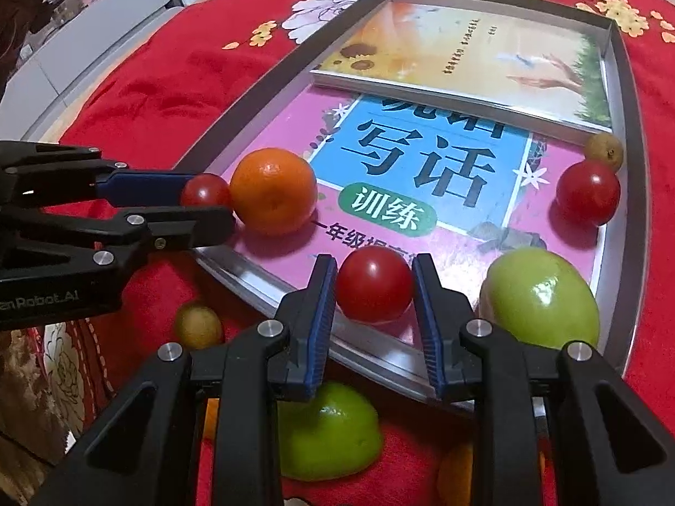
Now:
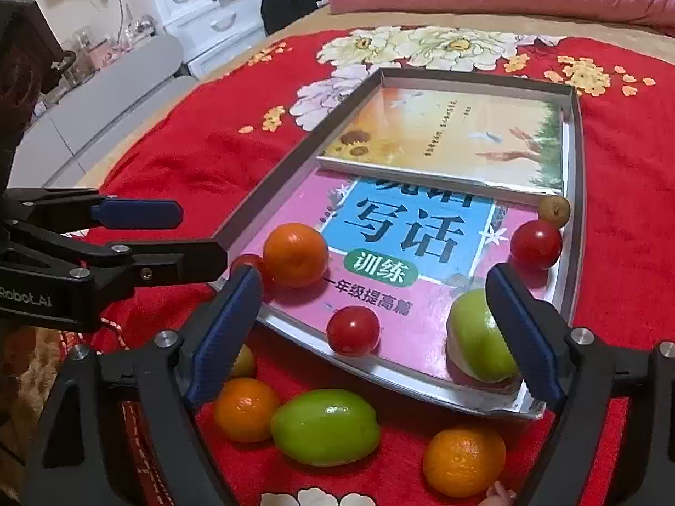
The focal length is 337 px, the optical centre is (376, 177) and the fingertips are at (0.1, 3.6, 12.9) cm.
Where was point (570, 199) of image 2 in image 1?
[622, 142]
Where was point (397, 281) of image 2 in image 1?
[409, 228]
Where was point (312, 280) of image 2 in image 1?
[295, 225]
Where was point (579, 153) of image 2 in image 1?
[627, 91]
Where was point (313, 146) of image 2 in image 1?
[307, 59]
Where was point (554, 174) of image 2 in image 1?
[600, 110]
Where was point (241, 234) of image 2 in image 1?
[211, 164]
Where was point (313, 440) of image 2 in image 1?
[296, 452]
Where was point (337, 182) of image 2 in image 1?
[334, 101]
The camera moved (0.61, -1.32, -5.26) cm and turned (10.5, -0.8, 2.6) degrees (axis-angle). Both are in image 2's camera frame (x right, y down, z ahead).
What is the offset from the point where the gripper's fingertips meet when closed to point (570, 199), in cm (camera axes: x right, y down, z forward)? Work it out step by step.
In image 1: (622, 142)
Lens distortion: too large to triangulate
Depth ≈ 20.8 cm
Right of the camera ≈ 13.6 cm
Down from the camera ≈ 1.6 cm
Offset = (right, down, depth) − fingertips = (13.6, 1.6, 20.8) − (0.1, 3.6, 12.9) = (13.5, -2.0, 7.9) cm
Is that point where the fingertips would close? no
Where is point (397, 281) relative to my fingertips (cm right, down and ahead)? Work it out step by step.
In image 1: (409, 228)
Lens distortion: small
Corrected for the turn = (409, 228) rotated by (-10.5, 0.8, -2.6) degrees = (419, 292)
Disparity in x = 419 − 397 = 22 px
Pixels from centre = 419 − 376 = 43 px
Depth = (focal length × move right − pixels from centre × move ahead) / disparity = (337 × 0.61 − 43 × (-5.26)) / 22 = (205.57 − (-226.18)) / 22 = 431.75 / 22 = 19.6 cm
Right of the camera ≈ 1.2 cm
Down from the camera ≈ 6.3 cm
Offset = (right, down, depth) − fingertips = (1.2, 6.3, 19.6) − (0.1, 3.6, 12.9) = (1.1, 2.7, 6.7) cm
Is that point where the fingertips would close? no
